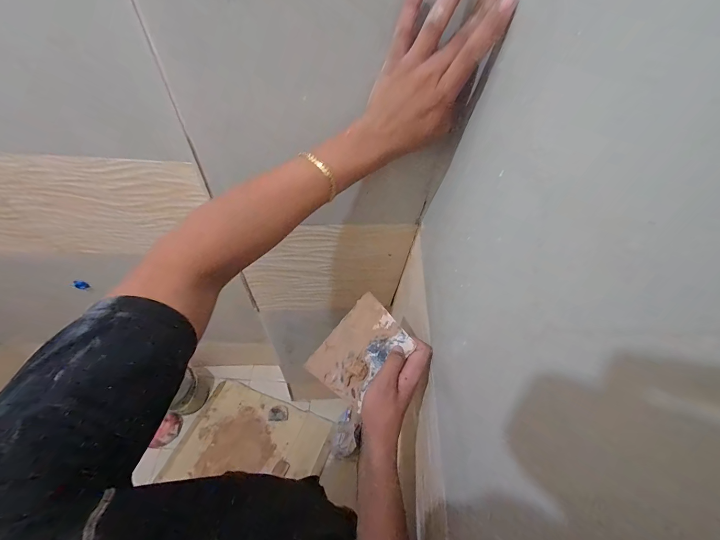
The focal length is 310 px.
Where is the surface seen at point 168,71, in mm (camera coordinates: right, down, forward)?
(-208, -215, 332)

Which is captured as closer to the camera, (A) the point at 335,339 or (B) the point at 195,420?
(A) the point at 335,339

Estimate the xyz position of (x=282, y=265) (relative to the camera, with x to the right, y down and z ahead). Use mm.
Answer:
(-153, -9, 605)

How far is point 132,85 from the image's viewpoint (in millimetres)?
737

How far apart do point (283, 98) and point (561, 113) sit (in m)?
0.462

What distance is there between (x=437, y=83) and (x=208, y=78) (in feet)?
0.930

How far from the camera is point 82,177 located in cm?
64.0

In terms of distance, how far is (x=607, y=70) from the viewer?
1.521ft

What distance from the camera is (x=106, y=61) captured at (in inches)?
25.87

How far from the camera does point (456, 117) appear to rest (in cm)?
33.7

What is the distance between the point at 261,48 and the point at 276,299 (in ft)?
1.524

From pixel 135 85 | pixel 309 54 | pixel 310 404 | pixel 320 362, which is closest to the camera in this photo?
pixel 320 362

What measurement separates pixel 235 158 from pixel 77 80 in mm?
495

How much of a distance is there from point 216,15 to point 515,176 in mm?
530

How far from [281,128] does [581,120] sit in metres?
0.488

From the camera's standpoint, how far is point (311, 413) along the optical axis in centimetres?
140.3

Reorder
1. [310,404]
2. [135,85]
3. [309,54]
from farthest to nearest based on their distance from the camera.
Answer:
1. [310,404]
2. [135,85]
3. [309,54]

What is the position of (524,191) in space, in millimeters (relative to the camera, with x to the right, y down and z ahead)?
(307, -146, 572)

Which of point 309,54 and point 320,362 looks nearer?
point 320,362

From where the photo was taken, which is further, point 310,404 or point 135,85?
point 310,404

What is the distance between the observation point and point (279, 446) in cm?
132.0

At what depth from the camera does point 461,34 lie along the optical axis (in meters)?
0.282

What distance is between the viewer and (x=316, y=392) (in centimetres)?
144.6
